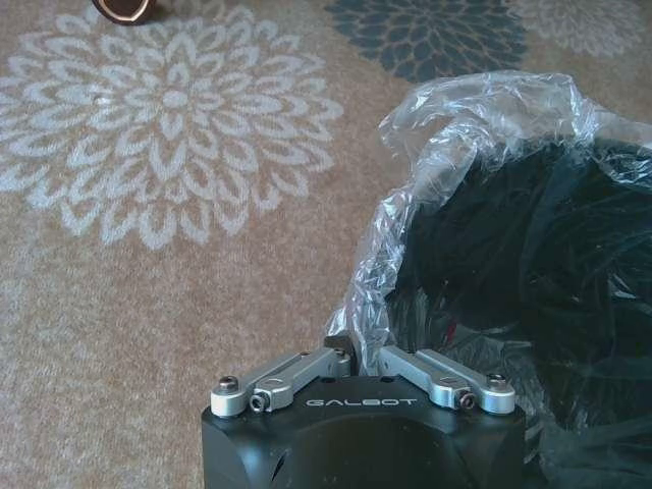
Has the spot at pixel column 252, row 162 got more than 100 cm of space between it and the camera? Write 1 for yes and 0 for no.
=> 0
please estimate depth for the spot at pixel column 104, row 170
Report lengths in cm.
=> The depth is 47.1 cm.
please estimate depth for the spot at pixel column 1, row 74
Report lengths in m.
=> About 0.505 m from the camera.
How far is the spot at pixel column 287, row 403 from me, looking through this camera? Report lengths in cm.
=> About 13.4 cm from the camera.
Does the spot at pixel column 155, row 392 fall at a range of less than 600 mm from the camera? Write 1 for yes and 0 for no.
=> 1
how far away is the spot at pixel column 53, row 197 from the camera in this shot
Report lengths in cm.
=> The depth is 44.7 cm.
